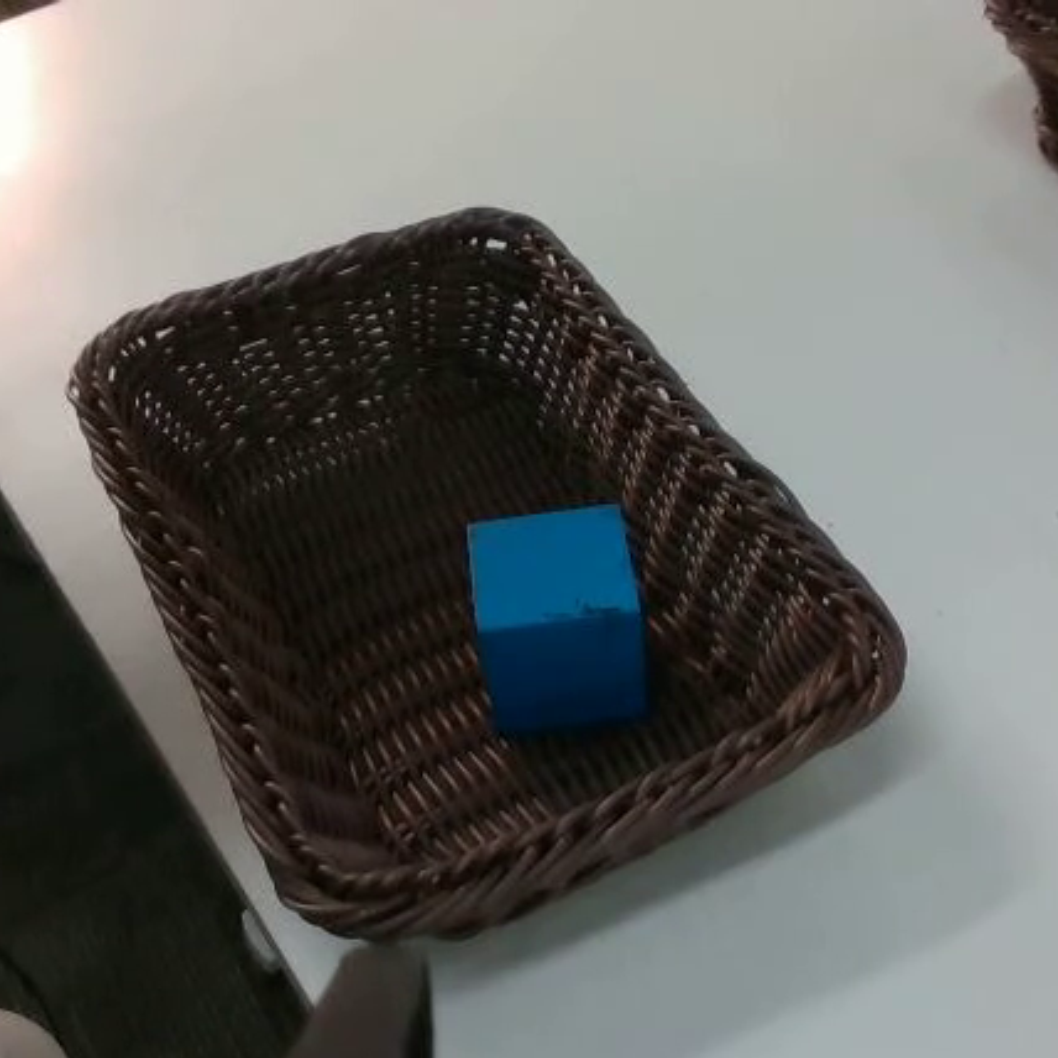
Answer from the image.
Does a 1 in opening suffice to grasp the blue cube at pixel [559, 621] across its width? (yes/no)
no
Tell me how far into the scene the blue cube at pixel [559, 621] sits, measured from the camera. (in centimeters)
44.8 cm
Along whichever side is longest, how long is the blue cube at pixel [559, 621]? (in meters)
0.069 m
